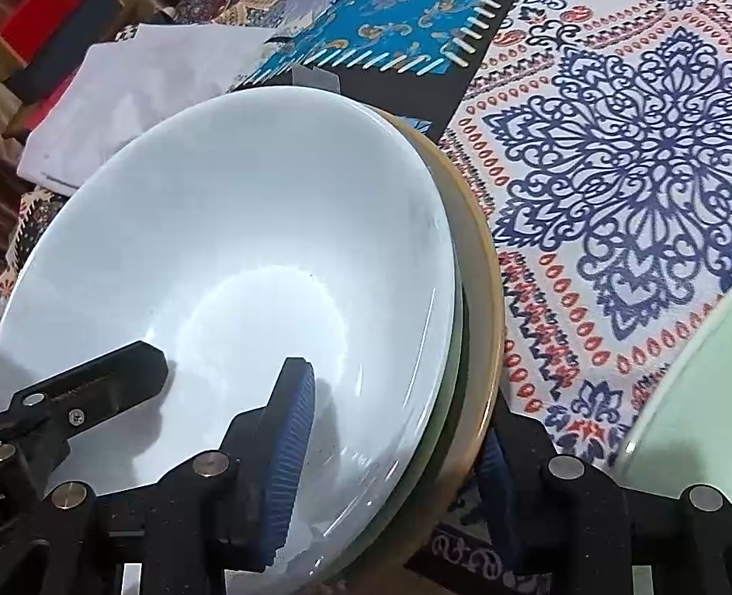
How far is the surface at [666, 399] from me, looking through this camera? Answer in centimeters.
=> ~8.9 cm
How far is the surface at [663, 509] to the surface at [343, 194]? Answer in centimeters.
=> ~11.2 cm
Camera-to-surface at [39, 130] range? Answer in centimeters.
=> ~58.5 cm
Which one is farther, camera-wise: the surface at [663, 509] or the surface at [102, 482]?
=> The surface at [102, 482]
